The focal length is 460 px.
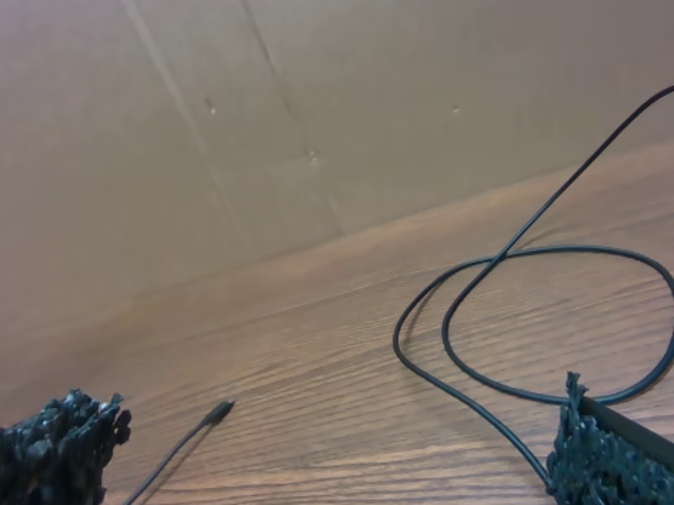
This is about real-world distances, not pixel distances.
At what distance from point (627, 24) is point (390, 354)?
1.440ft

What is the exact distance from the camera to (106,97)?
24.39 inches

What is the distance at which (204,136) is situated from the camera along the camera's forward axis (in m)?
0.624

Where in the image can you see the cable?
(557,250)

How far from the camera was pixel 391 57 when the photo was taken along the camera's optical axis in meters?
0.544

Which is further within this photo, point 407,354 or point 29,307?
point 29,307

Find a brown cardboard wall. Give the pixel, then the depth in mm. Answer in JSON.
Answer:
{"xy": [316, 109], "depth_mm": 586}

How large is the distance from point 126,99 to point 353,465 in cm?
54.8

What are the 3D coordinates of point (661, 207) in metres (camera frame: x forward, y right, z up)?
(0.426, 0.302, 0.042)

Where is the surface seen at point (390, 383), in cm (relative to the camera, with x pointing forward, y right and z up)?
(36.7, 4.2, -10.3)

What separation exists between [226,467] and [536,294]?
0.944ft

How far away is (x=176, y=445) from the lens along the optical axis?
1.325 ft

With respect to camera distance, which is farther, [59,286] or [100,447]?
[59,286]

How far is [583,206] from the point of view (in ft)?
1.572

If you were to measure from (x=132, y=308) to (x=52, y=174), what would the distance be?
0.767 feet

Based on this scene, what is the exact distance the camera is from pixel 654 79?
0.514 meters

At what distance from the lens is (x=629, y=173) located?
50.0 centimetres

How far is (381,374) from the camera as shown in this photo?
15.00 inches

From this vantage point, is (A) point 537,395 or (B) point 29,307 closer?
(A) point 537,395
